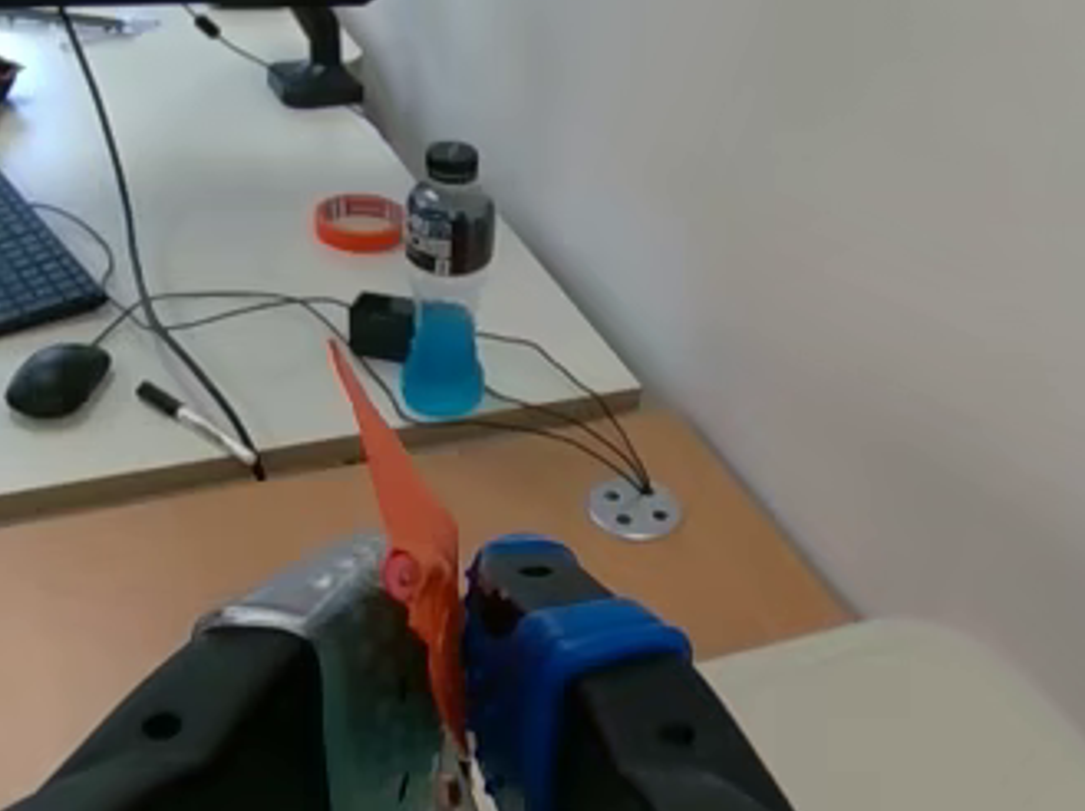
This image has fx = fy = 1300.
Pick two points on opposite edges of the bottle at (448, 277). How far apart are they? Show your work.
Actual size ≈ 22.2 cm
Edges: (446, 417), (451, 143)
Size in the image = sqrt((451 - 446)^2 + (417 - 143)^2) = 274 px
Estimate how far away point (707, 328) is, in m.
1.051
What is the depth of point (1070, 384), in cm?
72.1
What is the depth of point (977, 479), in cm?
80.5
